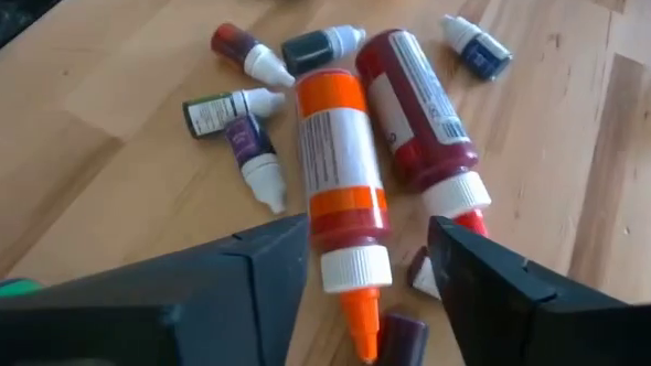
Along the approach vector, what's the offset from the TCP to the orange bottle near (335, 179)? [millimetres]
38 millimetres

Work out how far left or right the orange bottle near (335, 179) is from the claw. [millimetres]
left 12 millimetres

